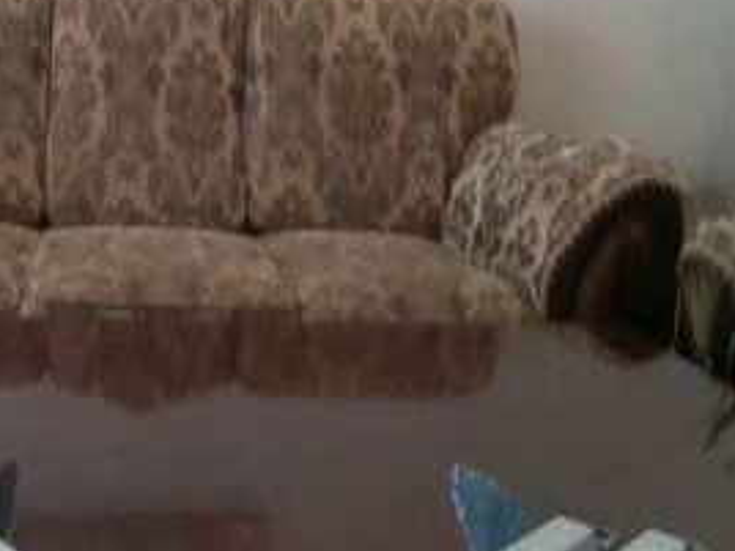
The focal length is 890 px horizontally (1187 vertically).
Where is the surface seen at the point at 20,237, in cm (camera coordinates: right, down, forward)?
(-83.2, -6.7, 203.9)

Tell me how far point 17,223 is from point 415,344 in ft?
4.012

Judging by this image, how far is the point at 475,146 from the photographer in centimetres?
249.5

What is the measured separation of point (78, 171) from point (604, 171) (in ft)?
4.124

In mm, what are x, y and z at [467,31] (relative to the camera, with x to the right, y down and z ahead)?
(262, -505, 2520)

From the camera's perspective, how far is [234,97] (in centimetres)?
237.3

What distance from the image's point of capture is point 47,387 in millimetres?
1126

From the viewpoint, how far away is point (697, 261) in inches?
75.56

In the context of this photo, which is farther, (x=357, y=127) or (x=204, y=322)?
(x=357, y=127)

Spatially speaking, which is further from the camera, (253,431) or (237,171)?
(237,171)

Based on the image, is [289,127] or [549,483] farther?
[289,127]

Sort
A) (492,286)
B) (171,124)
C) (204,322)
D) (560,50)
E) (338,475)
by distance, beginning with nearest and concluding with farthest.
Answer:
(338,475) → (204,322) → (492,286) → (171,124) → (560,50)

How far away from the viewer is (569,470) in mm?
1106

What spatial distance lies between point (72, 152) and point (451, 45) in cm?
104.7

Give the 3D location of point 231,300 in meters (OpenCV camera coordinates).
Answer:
(-0.275, 0.036, 1.786)

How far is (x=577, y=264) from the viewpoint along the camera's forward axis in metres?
2.003

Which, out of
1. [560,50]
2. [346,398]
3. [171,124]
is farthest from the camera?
[560,50]

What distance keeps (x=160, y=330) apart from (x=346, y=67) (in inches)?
46.63

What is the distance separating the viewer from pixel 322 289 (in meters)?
1.912

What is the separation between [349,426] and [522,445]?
0.207 m

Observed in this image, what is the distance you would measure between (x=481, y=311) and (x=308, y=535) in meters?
1.108

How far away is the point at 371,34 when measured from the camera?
243.8cm

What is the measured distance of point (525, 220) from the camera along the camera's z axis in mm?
2104
